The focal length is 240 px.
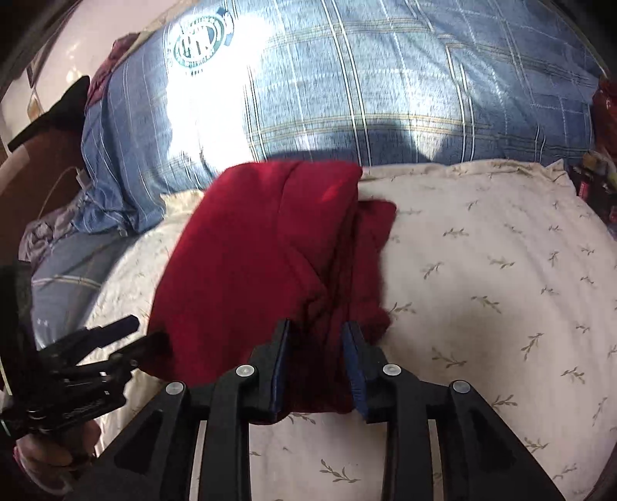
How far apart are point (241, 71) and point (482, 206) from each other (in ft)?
1.271

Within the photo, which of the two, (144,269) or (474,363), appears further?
(144,269)

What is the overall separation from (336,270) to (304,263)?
2.5 cm

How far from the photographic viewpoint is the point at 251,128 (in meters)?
0.322

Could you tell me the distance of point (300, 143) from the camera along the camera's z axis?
1.056 ft

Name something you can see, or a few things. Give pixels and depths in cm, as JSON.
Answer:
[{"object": "garment", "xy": [262, 262], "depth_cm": 17.6}]

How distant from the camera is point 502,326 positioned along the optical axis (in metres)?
0.126

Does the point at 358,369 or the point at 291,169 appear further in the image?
the point at 291,169

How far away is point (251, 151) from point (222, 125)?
0.242ft

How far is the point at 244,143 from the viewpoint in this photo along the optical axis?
13.30 inches

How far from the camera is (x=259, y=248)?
0.600 feet

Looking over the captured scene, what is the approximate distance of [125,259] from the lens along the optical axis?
0.373 m

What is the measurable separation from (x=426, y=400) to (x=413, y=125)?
322mm

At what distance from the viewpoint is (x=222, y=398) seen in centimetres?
6.2

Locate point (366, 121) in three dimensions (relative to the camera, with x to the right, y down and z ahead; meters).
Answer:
(0.075, -0.194, 0.280)

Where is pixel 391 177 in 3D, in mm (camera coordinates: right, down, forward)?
(102, -110, 283)

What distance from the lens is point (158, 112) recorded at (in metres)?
0.331

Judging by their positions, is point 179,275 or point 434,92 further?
point 434,92
